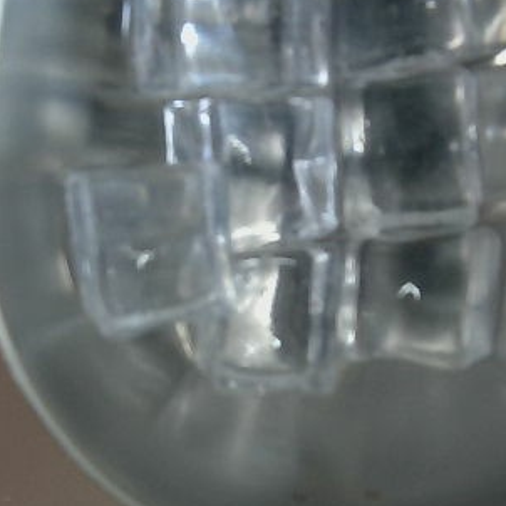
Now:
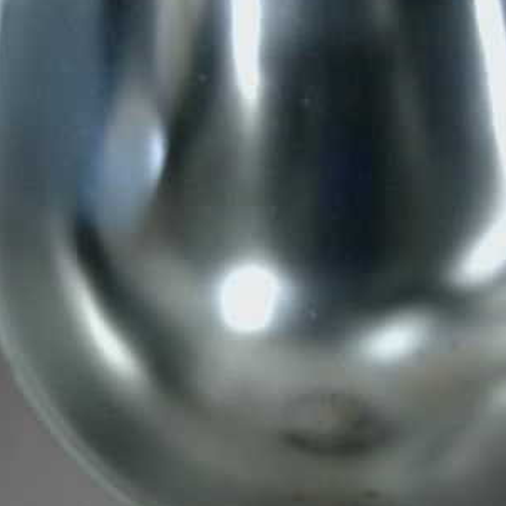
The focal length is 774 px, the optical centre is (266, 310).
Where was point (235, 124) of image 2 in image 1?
out of view
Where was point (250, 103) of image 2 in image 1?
out of view
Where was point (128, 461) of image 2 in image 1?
moved
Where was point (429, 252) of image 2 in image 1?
out of view
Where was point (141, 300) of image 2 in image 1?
out of view
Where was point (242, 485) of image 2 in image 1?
moved
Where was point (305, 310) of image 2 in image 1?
out of view
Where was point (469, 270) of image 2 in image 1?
out of view
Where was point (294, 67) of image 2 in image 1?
out of view
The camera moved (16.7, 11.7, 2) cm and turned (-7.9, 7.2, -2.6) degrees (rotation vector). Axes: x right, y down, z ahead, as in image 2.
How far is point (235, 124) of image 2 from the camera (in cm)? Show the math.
Same point in image 1: out of view, so can't triangulate
Depth by eye: about 15.0 cm
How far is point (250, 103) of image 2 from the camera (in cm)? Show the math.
Same point in image 1: out of view, so can't triangulate
Depth by eye: about 15.0 cm
